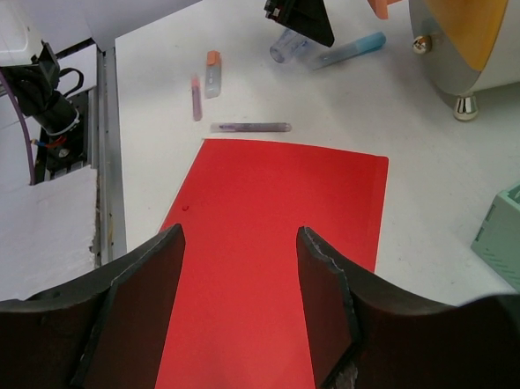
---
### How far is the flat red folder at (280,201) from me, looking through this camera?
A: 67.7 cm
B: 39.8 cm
B

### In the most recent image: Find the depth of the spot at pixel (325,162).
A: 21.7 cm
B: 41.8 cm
B

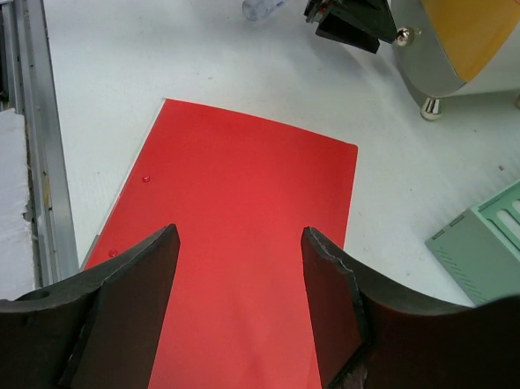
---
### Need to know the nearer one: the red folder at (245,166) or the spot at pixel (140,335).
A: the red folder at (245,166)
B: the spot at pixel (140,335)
B

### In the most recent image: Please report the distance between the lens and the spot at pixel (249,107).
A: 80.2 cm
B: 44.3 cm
B

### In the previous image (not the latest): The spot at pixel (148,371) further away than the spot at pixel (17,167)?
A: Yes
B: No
B

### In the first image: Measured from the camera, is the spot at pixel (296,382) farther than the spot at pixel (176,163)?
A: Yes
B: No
B

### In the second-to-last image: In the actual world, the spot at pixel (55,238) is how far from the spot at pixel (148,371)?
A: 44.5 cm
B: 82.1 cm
A

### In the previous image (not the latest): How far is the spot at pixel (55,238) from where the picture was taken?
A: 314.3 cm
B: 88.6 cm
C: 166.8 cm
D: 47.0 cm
D

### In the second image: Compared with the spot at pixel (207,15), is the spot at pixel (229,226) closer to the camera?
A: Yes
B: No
A

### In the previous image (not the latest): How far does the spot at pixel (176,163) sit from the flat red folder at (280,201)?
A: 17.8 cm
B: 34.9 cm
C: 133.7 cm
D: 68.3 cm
A

